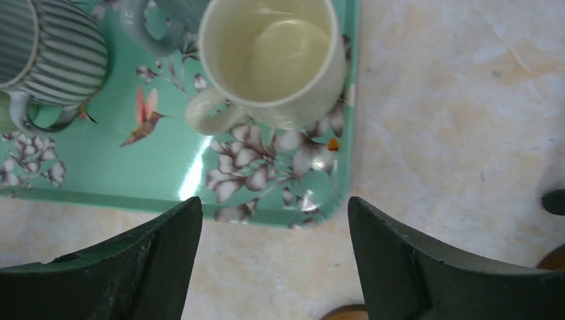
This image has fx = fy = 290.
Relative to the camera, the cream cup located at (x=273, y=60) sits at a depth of 26.2 centimetres.
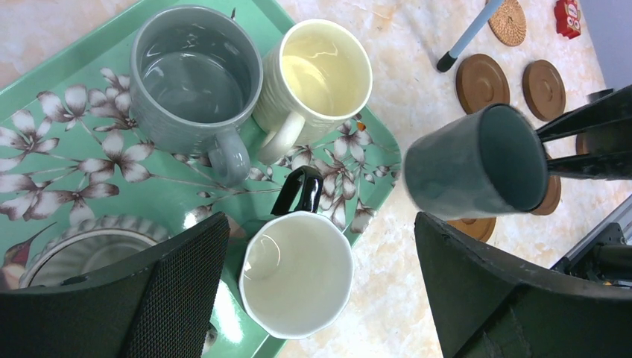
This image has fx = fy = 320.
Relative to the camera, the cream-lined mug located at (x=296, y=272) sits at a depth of 27.7 centimetres.
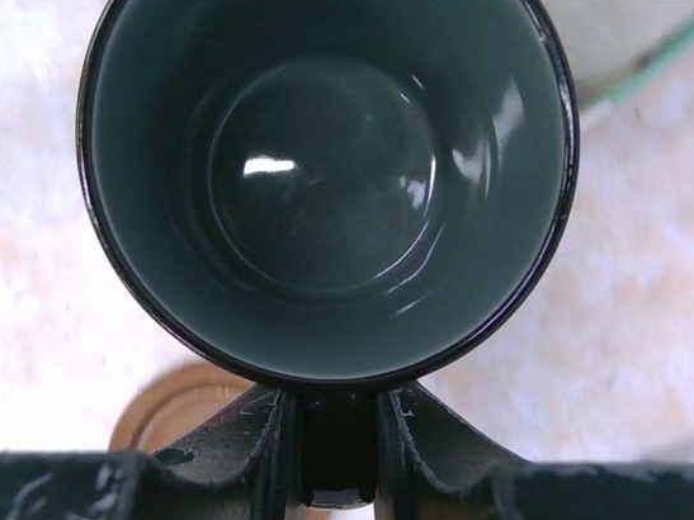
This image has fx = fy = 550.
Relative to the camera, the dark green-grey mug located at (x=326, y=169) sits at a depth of 12.9 centimetres.
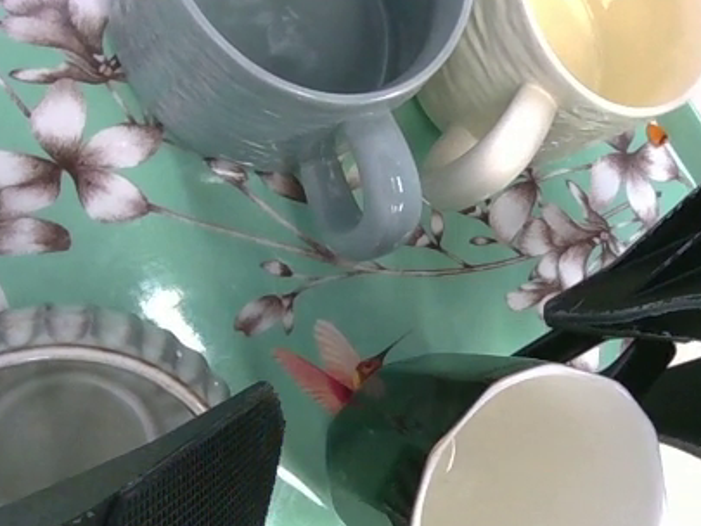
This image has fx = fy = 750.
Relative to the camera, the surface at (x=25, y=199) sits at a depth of 26.7 centimetres.
